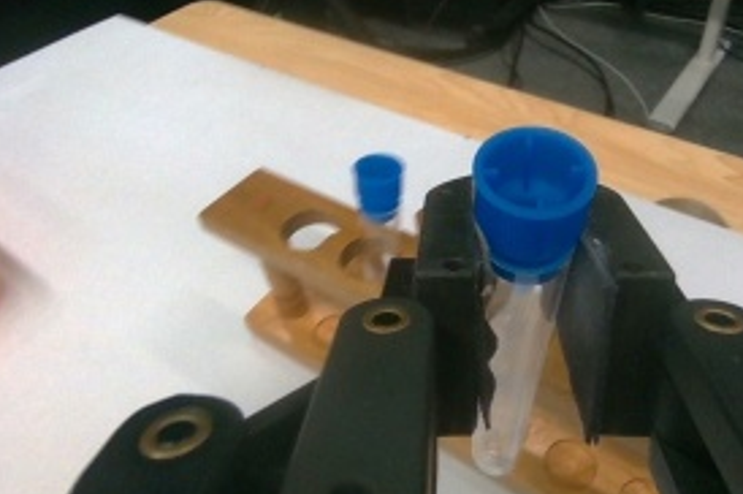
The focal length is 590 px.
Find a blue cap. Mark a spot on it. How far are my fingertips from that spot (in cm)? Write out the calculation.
Where the fingertips would meet: pixel (506, 232), depth ≈ 11.2 cm
Blue cap: pixel (535, 166), depth ≈ 7.0 cm
Forward = object depth - fingertip depth = 7.0 - 11.2 = -4.2 cm
Right of the fingertips ≈ 0.0 cm
Down from the fingertips ≈ -1.0 cm
Straight-line distance = √(forward² + right² + down²) = √((-4.2)² + 0.0² + (-1.0)²) = 4.3 cm
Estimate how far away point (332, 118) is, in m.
0.433
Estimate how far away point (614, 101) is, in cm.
156.4
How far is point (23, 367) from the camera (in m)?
0.284
